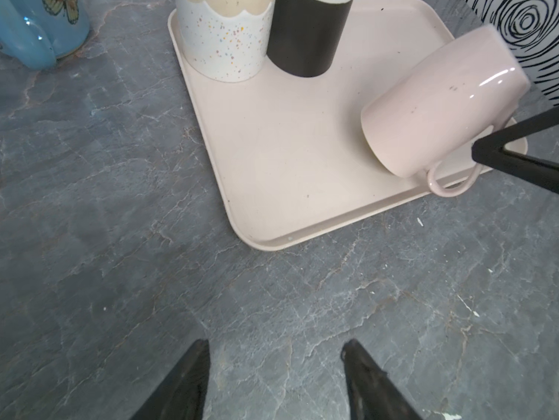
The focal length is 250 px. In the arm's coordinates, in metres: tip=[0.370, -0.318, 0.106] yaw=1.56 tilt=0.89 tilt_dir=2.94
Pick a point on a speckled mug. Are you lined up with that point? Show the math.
Speckled mug: at (223, 44)
Spot straight below the gripper: (244, 338)
Error right in the image ~ -0.032 m
Error up in the image ~ 0.223 m
Image right, in the arm's axes = (cos(yaw), sin(yaw)) = (cos(1.56), sin(1.56)) = (0.011, 1.000)
Image up, in the arm's axes = (-sin(yaw), cos(yaw)) = (-1.000, 0.011)
Move = error right * image right + error up * image up = -0.032 * (0.011, 1.000) + 0.223 * (-1.000, 0.011) = (-0.223, -0.030) m
Goal = tip + move = (0.370, -0.318) + (-0.223, -0.030) = (0.147, -0.348) m
Distance to move = sqrt((-0.223)**2 + (-0.030)**2) = 0.225 m
Lined up (within 0.02 m)? 0.225 >= 0.02, so no
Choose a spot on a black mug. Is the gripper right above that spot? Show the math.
Black mug: at (313, 4)
Spot straight below the gripper: (244, 338)
Error right in the image ~ 0.042 m
Error up in the image ~ 0.254 m
Image right, in the arm's axes = (cos(yaw), sin(yaw)) = (cos(1.56), sin(1.56)) = (0.011, 1.000)
Image up, in the arm's axes = (-sin(yaw), cos(yaw)) = (-1.000, 0.011)
Move = error right * image right + error up * image up = 0.042 * (0.011, 1.000) + 0.254 * (-1.000, 0.011) = (-0.254, 0.045) m
Goal = tip + move = (0.370, -0.318) + (-0.254, 0.045) = (0.116, -0.273) m
Distance to move = sqrt((-0.254)**2 + 0.045**2) = 0.258 m
Lined up (within 0.02 m)? 0.258 >= 0.02, so no
